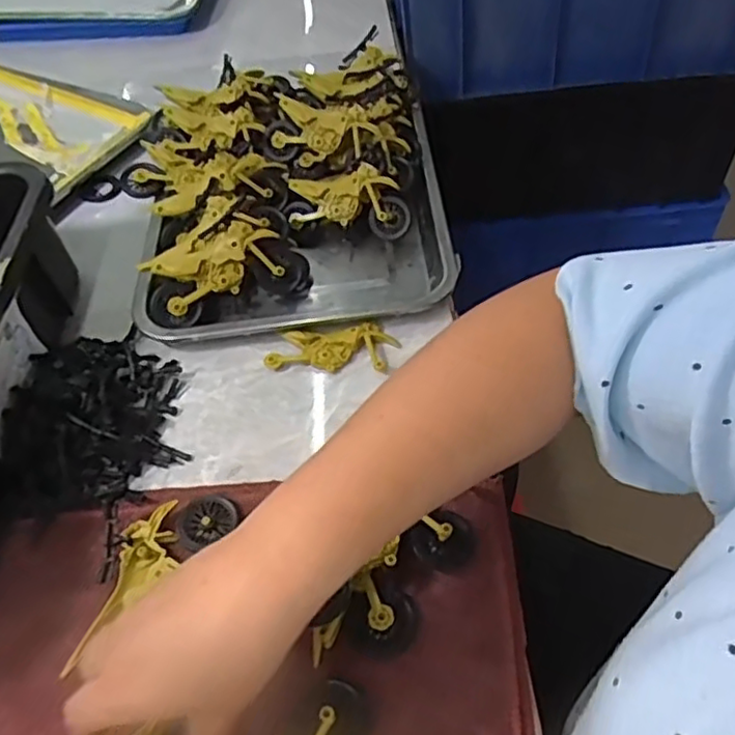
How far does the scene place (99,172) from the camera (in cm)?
71.6

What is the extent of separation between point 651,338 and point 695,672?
13.9cm

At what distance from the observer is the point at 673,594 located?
0.302 metres

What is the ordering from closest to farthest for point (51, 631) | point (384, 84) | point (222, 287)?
point (51, 631) → point (222, 287) → point (384, 84)

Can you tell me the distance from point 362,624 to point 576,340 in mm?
201

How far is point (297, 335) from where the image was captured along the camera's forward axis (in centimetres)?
54.2

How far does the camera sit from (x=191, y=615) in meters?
0.282

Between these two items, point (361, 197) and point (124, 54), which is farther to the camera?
point (124, 54)

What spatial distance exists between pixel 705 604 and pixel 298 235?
45.2cm

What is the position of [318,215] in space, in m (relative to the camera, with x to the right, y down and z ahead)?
(-0.041, -0.136, 0.609)

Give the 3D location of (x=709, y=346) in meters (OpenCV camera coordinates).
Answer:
(0.144, -0.009, 0.268)

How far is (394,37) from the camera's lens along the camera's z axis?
0.888 m

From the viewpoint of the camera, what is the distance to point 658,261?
315 mm

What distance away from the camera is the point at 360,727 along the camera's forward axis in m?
0.350

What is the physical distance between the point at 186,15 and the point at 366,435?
0.811 meters

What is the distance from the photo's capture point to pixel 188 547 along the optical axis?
0.436m

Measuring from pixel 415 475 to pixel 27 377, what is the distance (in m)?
0.343

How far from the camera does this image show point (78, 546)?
0.451 m

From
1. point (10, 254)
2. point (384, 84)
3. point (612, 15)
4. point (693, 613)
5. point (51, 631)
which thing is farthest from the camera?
point (612, 15)

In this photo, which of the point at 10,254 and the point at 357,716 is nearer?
the point at 357,716

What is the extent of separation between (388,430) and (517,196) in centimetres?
95.3

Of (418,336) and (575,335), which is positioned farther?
(418,336)

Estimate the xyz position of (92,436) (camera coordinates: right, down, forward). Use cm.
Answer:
(-18.4, 4.7, 48.3)
